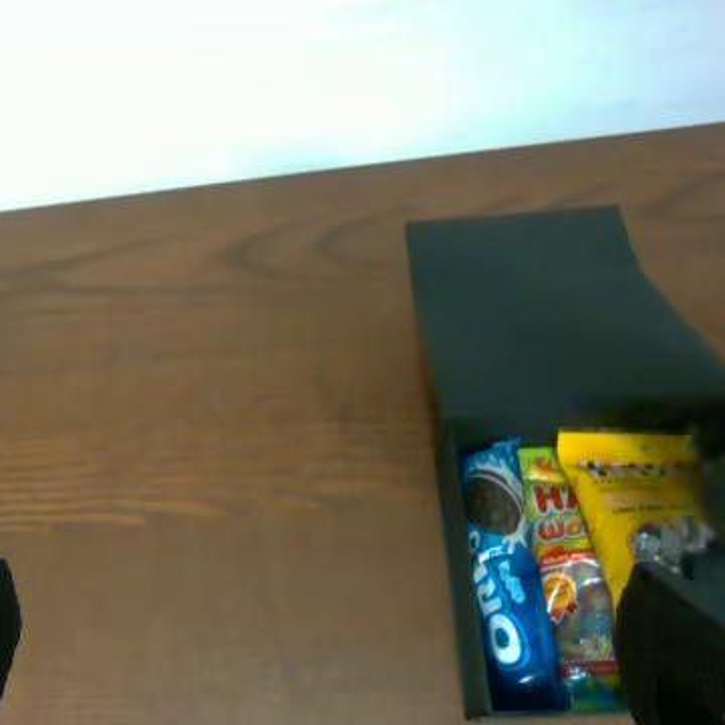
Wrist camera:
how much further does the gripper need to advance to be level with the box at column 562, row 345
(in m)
Along the tool axis, the box at column 562, row 345 sits beyond the tool tip by 0.376 m.
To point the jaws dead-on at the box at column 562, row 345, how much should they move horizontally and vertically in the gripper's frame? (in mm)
The alignment correction needed for the box at column 562, row 345 in gripper coordinates is 189 mm right and 131 mm down.
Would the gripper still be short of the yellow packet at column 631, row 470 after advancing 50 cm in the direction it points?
no
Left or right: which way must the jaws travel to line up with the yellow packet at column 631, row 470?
For alignment with the yellow packet at column 631, row 470, the direction of travel is right.
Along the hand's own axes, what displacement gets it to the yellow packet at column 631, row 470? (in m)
In the end effector's own frame, reaching the yellow packet at column 631, row 470 takes a move of 0.219 m right, 0.188 m down and 0.296 m forward.
